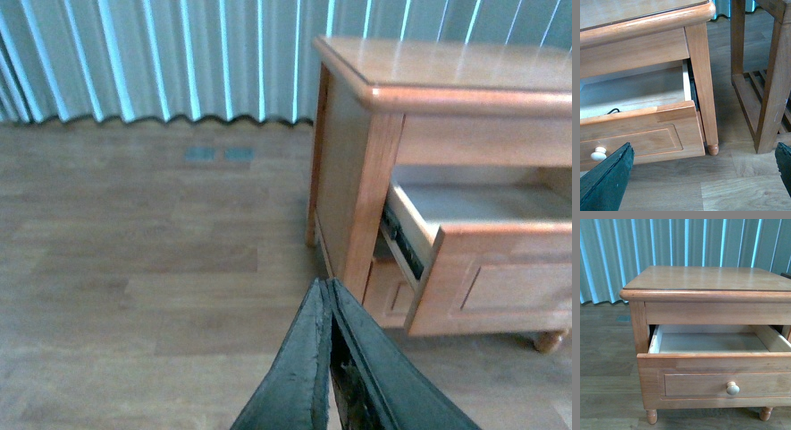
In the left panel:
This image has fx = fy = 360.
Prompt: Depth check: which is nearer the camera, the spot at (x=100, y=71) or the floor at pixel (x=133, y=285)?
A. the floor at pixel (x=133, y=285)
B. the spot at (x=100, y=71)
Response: A. the floor at pixel (x=133, y=285)

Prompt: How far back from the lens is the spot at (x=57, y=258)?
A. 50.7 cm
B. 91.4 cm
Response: B. 91.4 cm

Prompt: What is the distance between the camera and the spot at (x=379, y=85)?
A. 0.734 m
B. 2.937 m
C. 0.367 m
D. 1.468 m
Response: C. 0.367 m

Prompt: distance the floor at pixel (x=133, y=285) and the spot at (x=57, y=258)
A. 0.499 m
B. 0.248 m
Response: B. 0.248 m

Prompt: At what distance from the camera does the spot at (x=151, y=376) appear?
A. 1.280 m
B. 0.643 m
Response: B. 0.643 m

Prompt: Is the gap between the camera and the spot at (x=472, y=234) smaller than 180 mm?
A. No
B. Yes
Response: A. No

